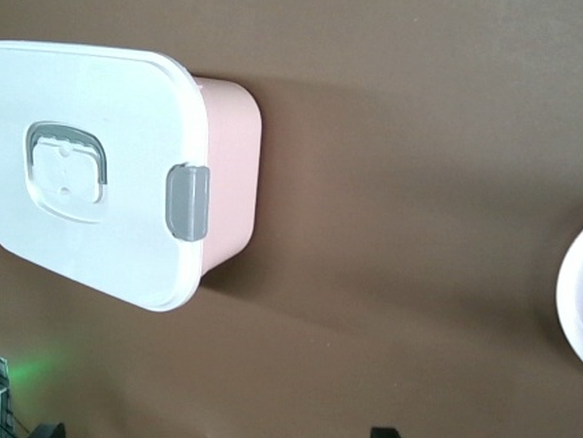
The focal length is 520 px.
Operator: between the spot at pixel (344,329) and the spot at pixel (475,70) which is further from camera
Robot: The spot at pixel (344,329)
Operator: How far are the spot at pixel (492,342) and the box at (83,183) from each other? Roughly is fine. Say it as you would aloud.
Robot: Four hundred twenty-one millimetres
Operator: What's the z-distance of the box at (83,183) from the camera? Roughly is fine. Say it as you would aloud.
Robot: Four hundred ninety-nine millimetres
